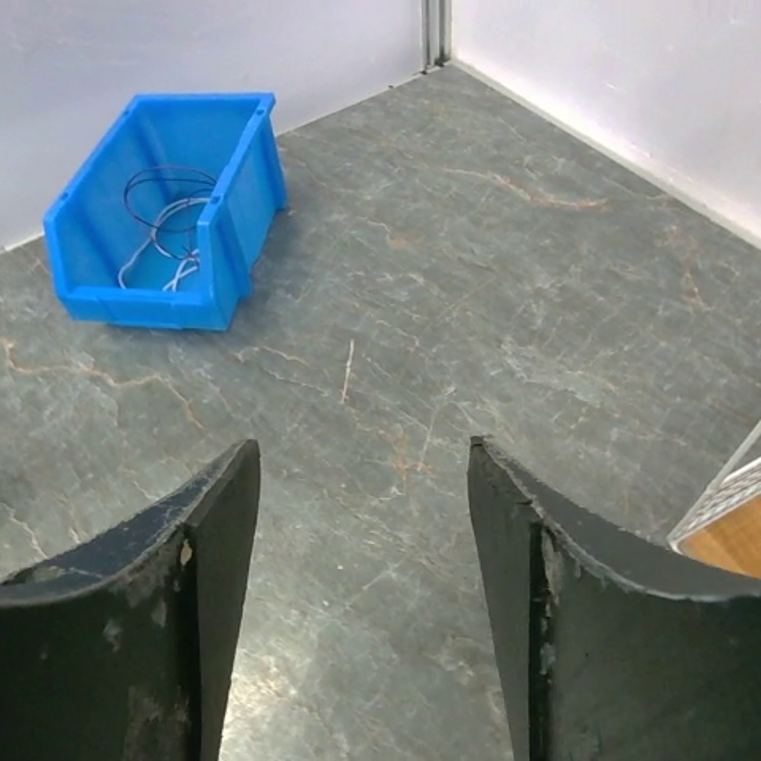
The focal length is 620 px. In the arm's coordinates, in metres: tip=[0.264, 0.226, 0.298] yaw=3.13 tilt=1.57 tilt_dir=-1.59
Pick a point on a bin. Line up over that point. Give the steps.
Bin: at (127, 297)
Where the gripper would land: (401, 711)
Error right in the image ~ -0.219 m
Error up in the image ~ 0.314 m
Image right, in the arm's axes = (cos(yaw), sin(yaw)) = (cos(3.13), sin(3.13)) = (-1.000, 0.012)
Image up, in the arm's axes = (-sin(yaw), cos(yaw)) = (-0.012, -1.000)
Move = error right * image right + error up * image up = -0.219 * (-1.000, 0.012) + 0.314 * (-0.012, -1.000) = (0.215, -0.317) m
Goal = tip + move = (0.264, 0.226) + (0.215, -0.317) = (0.479, -0.091) m
Distance to move = sqrt(0.215**2 + (-0.317)**2) = 0.383 m
Already lined up (within 0.02 m)? 0.383 >= 0.02, so no
